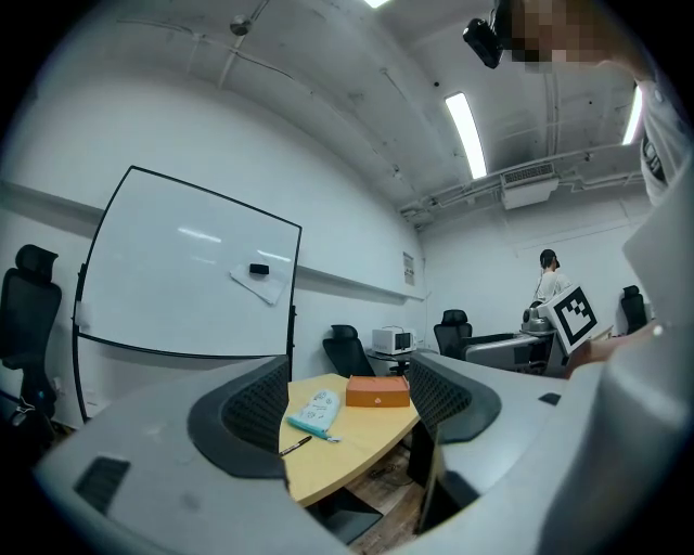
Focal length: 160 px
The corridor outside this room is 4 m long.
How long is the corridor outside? 4 m long
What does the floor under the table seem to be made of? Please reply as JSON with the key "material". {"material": "wood or wood-look planks"}
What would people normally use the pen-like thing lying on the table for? It looks like a pen or marker, which is normally used for writing or drawing.
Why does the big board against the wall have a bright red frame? The board's frame is actually black, not red.
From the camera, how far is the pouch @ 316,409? It's roughly 437mm from the lens.
